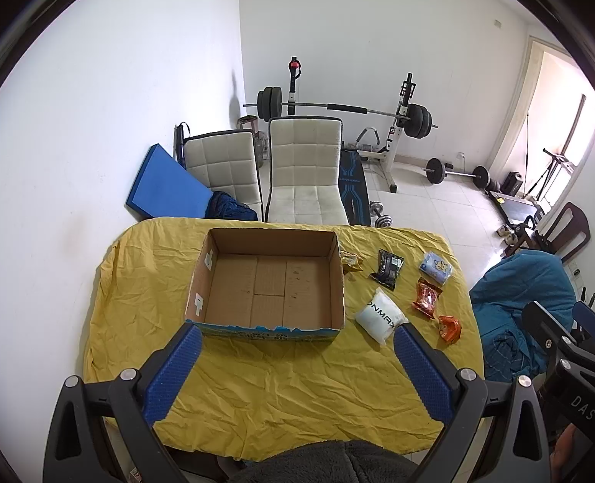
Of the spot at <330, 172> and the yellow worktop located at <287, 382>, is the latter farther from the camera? No
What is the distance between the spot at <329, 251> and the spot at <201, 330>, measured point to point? 0.390 m
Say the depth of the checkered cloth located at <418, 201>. Not in this picture
